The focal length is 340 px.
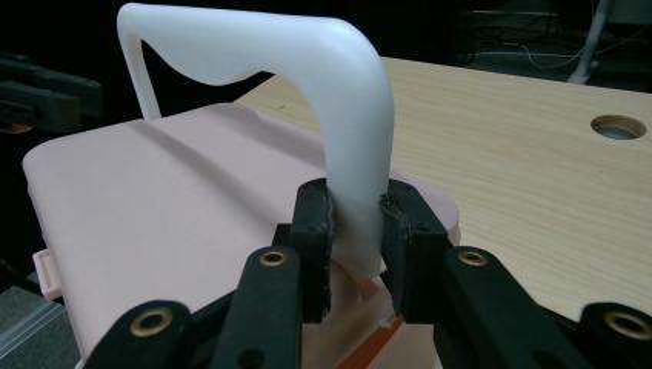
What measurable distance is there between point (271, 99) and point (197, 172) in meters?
0.461

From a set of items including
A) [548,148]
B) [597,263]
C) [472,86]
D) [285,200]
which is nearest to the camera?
[285,200]

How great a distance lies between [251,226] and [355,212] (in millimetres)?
44

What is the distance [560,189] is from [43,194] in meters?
0.408

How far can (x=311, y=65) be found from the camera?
7.8cm

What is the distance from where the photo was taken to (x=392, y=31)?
1502 mm

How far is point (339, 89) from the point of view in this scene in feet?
0.252

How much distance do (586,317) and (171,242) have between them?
0.357 ft

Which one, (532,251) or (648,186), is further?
(648,186)

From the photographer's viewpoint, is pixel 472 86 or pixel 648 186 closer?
pixel 648 186

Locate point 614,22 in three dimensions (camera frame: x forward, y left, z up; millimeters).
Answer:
(1302, -1130, 633)

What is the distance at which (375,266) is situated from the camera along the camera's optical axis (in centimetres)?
9.7

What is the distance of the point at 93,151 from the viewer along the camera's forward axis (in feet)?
0.607

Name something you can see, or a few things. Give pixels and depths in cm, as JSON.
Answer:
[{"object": "lid", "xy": [154, 200], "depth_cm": 13.9}]

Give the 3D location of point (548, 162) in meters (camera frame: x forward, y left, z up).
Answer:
(0.364, -0.244, 0.024)

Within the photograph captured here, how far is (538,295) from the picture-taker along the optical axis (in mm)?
264

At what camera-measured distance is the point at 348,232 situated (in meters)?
0.092

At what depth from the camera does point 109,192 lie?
14.9 centimetres
